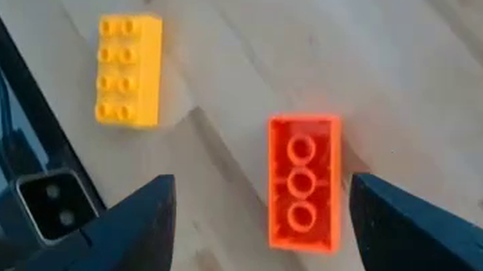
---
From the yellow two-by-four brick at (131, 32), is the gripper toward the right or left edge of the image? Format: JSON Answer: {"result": "right"}
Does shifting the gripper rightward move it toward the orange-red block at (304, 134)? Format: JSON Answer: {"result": true}
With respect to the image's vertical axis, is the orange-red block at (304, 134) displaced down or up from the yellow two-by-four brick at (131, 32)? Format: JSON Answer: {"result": "down"}
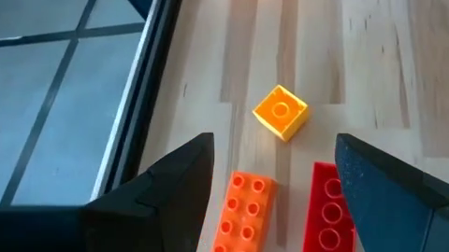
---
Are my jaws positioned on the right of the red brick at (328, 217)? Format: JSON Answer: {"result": false}
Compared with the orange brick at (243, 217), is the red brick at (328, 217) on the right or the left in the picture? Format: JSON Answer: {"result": "right"}
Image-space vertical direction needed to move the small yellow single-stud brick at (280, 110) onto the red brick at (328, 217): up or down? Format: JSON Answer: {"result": "down"}
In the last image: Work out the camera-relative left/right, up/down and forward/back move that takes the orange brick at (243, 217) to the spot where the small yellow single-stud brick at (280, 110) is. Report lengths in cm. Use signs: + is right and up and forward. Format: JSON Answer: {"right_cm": 2.8, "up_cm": 7.4, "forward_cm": 2.9}
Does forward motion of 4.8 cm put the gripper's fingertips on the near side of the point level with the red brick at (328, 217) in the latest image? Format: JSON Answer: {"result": true}
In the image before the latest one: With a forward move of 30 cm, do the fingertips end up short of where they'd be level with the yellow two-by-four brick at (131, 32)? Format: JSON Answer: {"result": false}
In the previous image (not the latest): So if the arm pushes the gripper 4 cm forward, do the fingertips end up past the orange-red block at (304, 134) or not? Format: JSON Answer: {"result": false}
